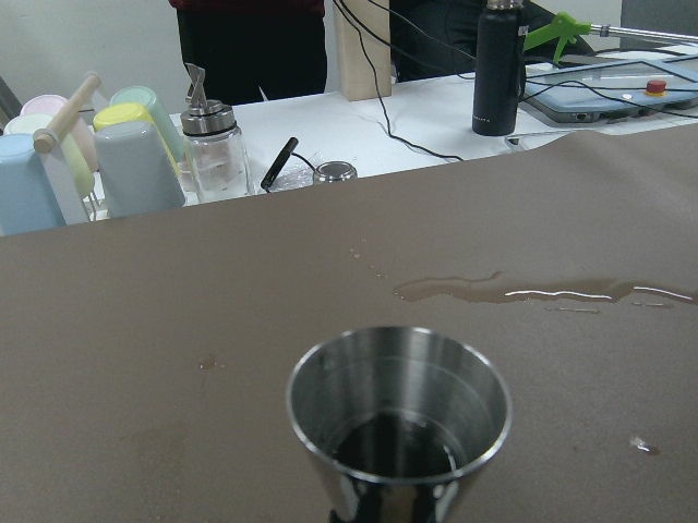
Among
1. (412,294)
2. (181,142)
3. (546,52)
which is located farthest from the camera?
(546,52)

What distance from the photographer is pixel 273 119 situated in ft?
3.246

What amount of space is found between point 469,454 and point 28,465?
0.676ft

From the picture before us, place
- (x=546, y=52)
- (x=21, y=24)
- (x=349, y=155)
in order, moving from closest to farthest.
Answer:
(x=349, y=155)
(x=546, y=52)
(x=21, y=24)

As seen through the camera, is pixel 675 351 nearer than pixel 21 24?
Yes

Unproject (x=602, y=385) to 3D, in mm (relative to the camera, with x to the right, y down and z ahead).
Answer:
(128, 61, 257)

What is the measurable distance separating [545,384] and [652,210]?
0.218 m

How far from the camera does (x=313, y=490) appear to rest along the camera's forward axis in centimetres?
21.9

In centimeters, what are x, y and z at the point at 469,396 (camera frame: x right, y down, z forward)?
(4.3, 4.7, 18.3)

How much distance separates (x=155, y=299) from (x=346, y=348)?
0.660 ft

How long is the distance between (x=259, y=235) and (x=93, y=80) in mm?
355

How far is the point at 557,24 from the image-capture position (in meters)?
1.094

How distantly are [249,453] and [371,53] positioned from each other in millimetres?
920

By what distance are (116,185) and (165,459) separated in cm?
31.6

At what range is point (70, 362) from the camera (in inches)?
11.73

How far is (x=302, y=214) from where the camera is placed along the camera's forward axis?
431mm

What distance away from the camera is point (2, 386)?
0.937 ft

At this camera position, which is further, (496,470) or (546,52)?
(546,52)

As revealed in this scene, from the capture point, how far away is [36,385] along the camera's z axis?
0.934ft

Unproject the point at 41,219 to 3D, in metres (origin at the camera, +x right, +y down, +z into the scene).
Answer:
(-0.287, -0.042, 0.473)

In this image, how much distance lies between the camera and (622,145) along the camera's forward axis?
1.606 ft

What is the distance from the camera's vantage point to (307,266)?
365 mm

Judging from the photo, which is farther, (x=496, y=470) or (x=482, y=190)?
(x=482, y=190)
